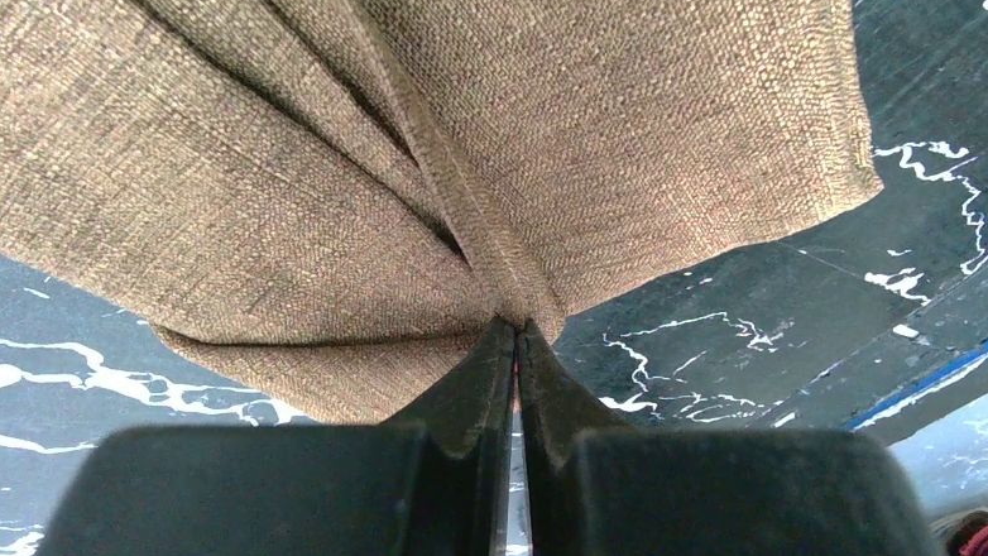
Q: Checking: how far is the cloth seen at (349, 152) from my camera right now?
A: 10.4 cm.
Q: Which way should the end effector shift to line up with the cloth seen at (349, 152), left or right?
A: Left.
